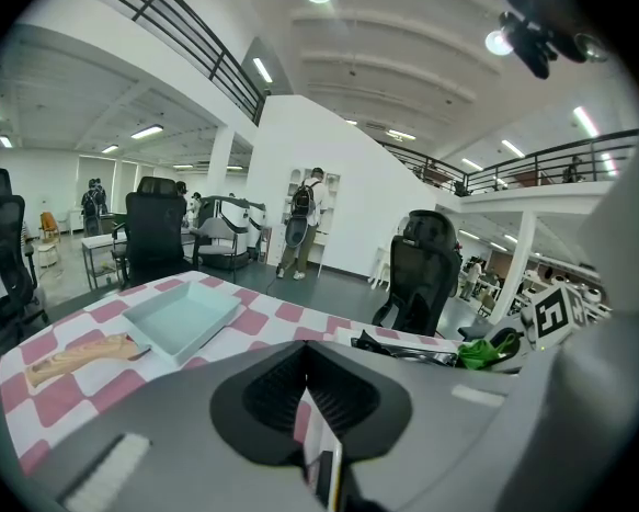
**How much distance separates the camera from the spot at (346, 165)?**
Around 112.4 inches.

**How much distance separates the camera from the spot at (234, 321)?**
Around 12.3 inches.

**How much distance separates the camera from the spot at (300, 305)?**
Around 72.3 inches.

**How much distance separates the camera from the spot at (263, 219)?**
Around 117.5 inches.

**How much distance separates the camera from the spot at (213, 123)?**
Around 81.8 inches.

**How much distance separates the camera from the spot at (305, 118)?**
Around 108.3 inches.

